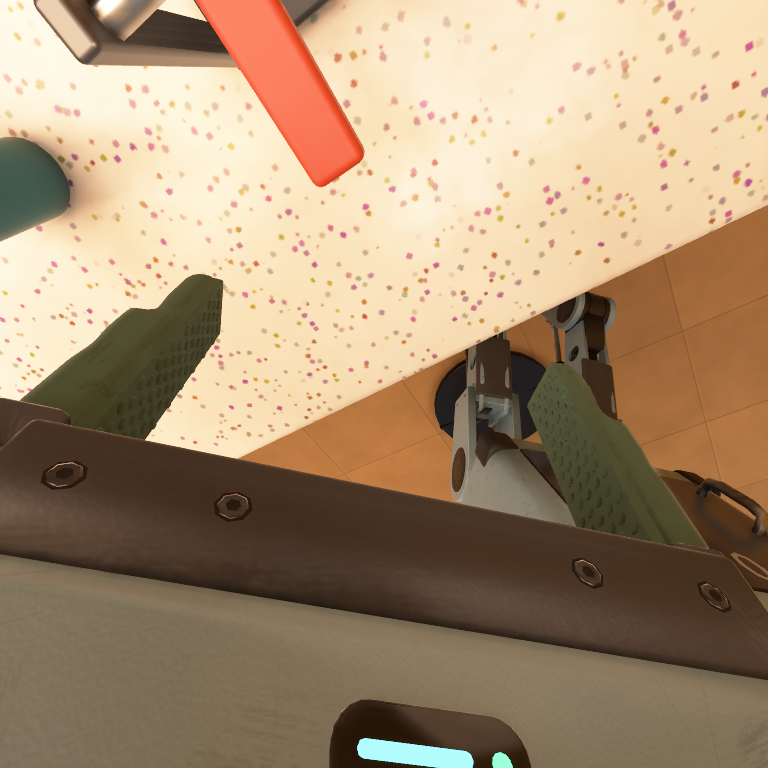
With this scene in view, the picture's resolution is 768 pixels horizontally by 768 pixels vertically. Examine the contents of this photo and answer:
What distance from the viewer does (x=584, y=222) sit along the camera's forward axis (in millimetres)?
409

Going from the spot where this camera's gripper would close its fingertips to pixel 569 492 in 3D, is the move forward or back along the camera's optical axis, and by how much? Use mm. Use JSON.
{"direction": "back", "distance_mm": 27}

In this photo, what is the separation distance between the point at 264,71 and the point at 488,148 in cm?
25.8

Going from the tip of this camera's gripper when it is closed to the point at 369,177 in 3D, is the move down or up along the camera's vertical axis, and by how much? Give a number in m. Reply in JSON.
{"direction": "up", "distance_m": 0.168}

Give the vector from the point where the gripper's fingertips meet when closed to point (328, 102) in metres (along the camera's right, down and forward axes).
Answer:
(-0.023, -0.098, 0.024)

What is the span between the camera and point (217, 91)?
35.8 centimetres

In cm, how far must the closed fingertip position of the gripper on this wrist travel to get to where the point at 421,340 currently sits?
33.6

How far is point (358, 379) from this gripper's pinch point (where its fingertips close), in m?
0.364

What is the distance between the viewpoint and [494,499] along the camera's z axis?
1.752 feet

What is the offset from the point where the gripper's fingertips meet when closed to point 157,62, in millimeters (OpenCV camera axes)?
(-105, -134, 52)

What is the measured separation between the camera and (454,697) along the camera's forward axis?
0.045 meters

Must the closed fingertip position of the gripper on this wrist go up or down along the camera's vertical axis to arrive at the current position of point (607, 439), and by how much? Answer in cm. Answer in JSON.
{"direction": "down", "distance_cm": 2.7}

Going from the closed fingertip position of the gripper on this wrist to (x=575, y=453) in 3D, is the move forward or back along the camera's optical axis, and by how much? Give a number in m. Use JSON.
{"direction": "back", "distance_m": 0.027}

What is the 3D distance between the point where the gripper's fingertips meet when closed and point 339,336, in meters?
0.337

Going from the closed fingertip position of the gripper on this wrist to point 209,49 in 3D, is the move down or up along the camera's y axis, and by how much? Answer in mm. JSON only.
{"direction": "up", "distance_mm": 175}

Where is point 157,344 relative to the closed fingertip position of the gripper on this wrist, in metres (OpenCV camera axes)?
(-0.054, 0.003, -0.048)

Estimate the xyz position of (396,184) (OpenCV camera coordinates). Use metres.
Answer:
(0.011, -0.176, 0.394)

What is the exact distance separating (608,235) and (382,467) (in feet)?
5.100

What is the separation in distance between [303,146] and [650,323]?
5.157 ft

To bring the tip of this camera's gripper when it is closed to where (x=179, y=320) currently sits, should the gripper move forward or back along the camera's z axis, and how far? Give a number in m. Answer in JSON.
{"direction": "back", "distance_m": 0.038}
